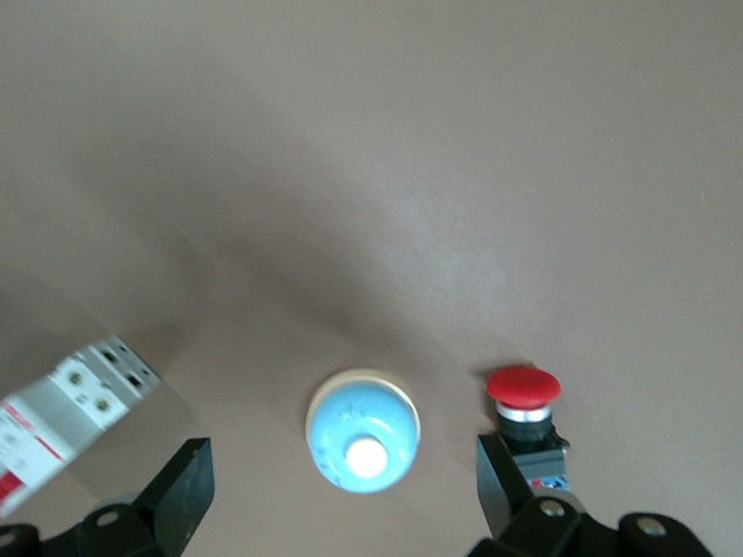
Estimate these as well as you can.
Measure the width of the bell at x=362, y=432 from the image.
6.1 centimetres

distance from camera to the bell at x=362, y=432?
22.5 centimetres

